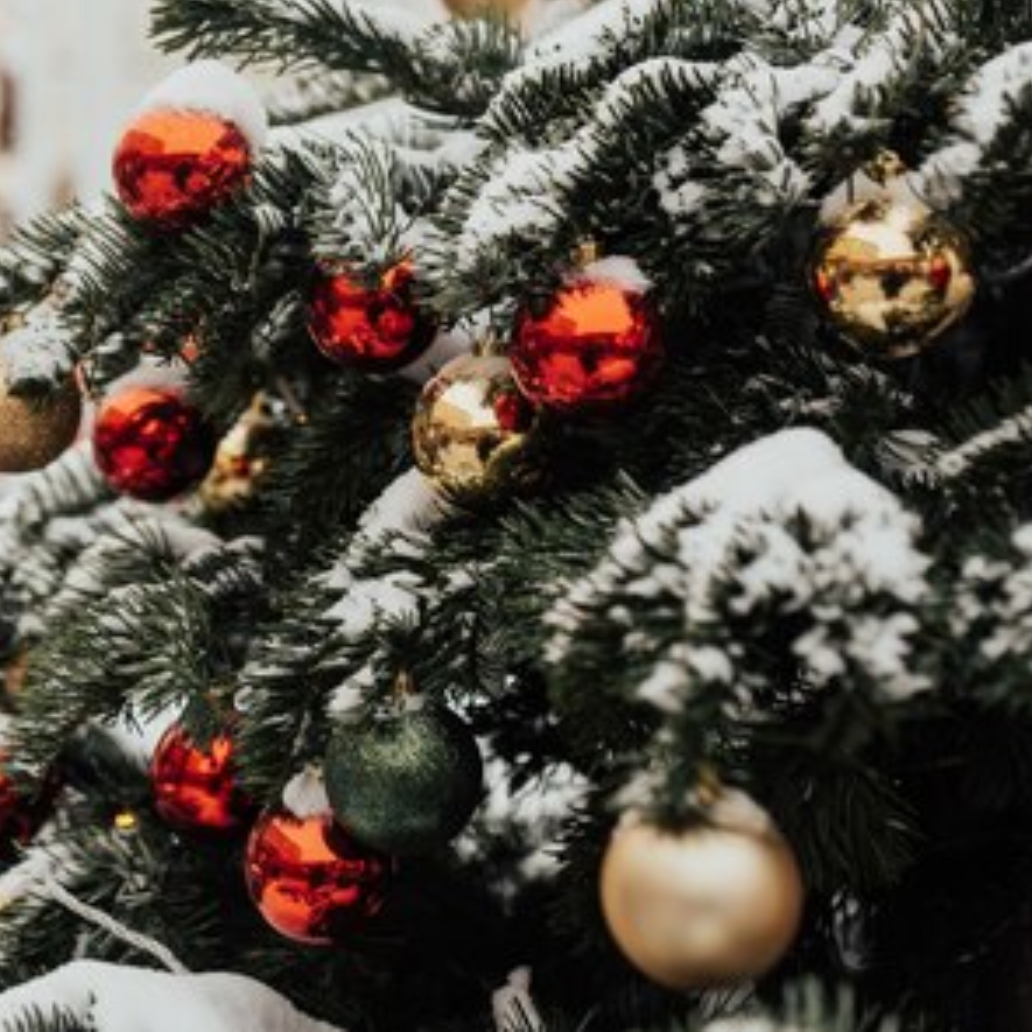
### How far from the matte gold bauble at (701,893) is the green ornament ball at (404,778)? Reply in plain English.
Best guess: 0.24m.

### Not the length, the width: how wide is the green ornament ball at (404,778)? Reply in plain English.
0.07m

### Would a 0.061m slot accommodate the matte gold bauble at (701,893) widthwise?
no

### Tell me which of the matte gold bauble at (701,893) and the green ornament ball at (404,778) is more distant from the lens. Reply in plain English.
That's the green ornament ball.

